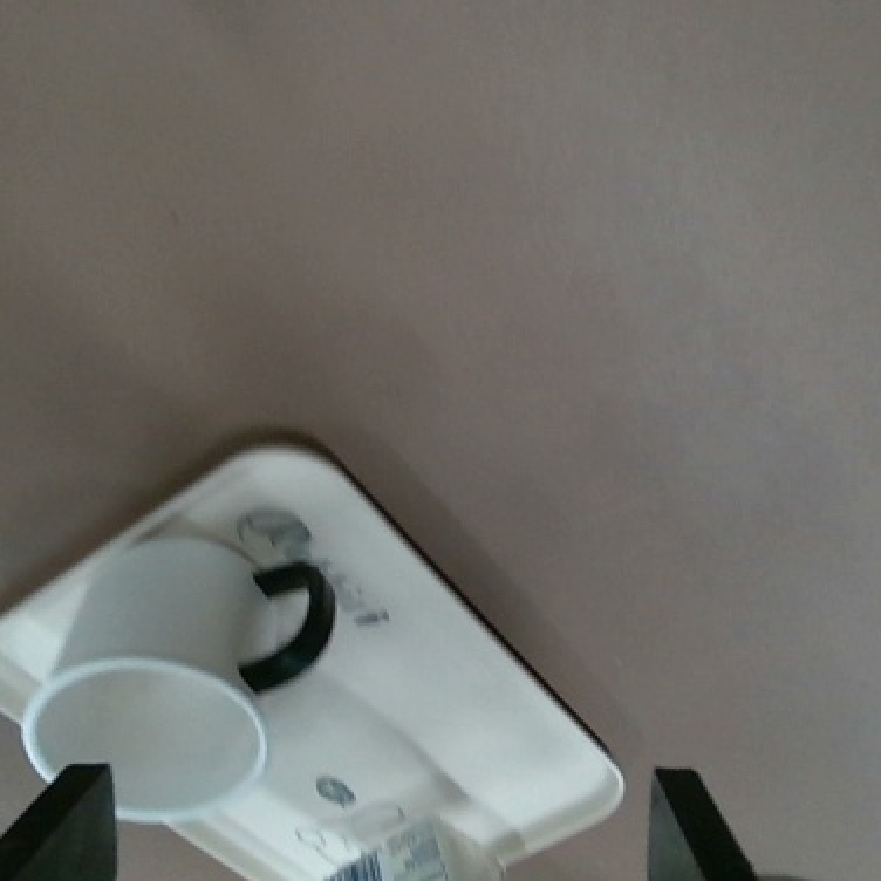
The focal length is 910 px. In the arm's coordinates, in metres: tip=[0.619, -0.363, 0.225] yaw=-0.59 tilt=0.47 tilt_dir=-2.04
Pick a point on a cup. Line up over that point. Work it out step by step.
Cup: at (146, 697)
Where the gripper would land: (370, 324)
Offset right in the picture ≈ -0.117 m
Offset up in the picture ≈ -0.174 m
Picture right, in the arm's axes = (cos(yaw), sin(yaw)) = (cos(-0.59), sin(-0.59)) = (0.831, -0.556)
Picture up, in the arm's axes = (-sin(yaw), cos(yaw)) = (0.556, 0.831)
Move = offset right · picture right + offset up · picture up = -0.117 · (0.831, -0.556) + (-0.174) · (0.556, 0.831) = (-0.194, -0.080) m
Target = tip + move = (0.619, -0.363) + (-0.194, -0.080) = (0.425, -0.443) m
Distance to move = √((-0.194)² + (-0.080)²) = 0.210 m
Lined up before moving (within 0.02 m)? 0.210 ≥ 0.02, so no
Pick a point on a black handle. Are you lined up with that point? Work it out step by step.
Black handle: at (277, 668)
Where the gripper would land: (370, 324)
Offset right in the picture ≈ -0.044 m
Offset up in the picture ≈ -0.114 m
Picture right, in the arm's axes = (cos(yaw), sin(yaw)) = (cos(-0.59), sin(-0.59)) = (0.831, -0.556)
Picture up, in the arm's axes = (-sin(yaw), cos(yaw)) = (0.556, 0.831)
Move = offset right · picture right + offset up · picture up = -0.044 · (0.831, -0.556) + (-0.114) · (0.556, 0.831) = (-0.100, -0.070) m
Target = tip + move = (0.619, -0.363) + (-0.100, -0.070) = (0.519, -0.433) m
Distance to move = √((-0.100)² + (-0.070)²) = 0.122 m
Lined up (within 0.02 m)? 0.122 ≥ 0.02, so no
